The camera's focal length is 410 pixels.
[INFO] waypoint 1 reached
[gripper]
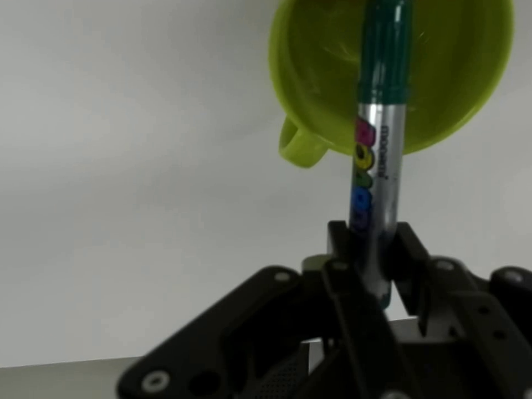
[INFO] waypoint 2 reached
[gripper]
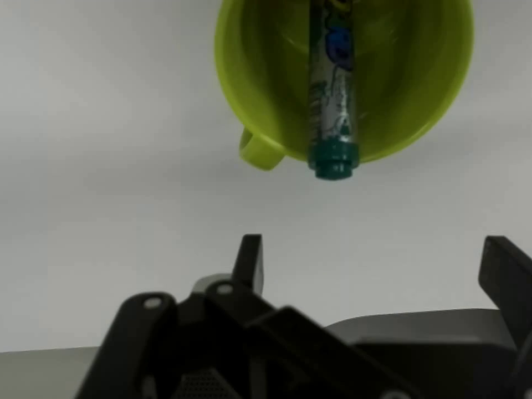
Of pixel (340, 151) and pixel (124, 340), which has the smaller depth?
pixel (124, 340)
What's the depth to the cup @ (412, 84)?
about 16.8 centimeters
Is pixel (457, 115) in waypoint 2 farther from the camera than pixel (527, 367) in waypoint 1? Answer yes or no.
yes
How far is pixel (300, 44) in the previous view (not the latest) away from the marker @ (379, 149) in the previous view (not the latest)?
about 8.8 centimeters
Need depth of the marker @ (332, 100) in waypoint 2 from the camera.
about 15.9 centimeters
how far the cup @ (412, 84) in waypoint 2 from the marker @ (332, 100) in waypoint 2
about 3.9 centimeters
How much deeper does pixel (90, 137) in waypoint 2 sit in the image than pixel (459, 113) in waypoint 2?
about 4.8 centimeters
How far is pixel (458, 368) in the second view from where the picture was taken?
about 8.4 centimeters
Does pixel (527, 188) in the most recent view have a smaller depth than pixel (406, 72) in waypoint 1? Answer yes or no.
no
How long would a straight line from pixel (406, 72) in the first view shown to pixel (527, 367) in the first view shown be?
about 9.6 centimeters
